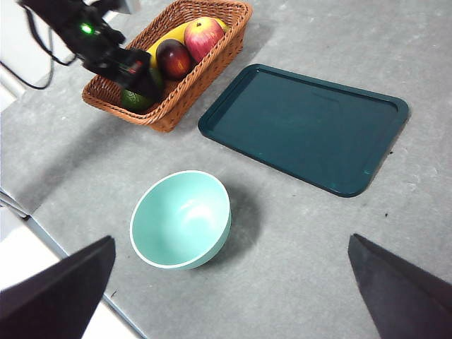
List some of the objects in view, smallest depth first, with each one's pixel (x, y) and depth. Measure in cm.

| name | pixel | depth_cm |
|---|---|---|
| mint green bowl | [183, 219] | 41.0 |
| dark green tray | [334, 138] | 42.4 |
| green avocado | [133, 102] | 52.1 |
| red apple | [201, 34] | 52.6 |
| red apple | [174, 59] | 53.6 |
| brown wicker basket | [100, 92] | 56.1 |
| yellow banana | [176, 33] | 60.6 |

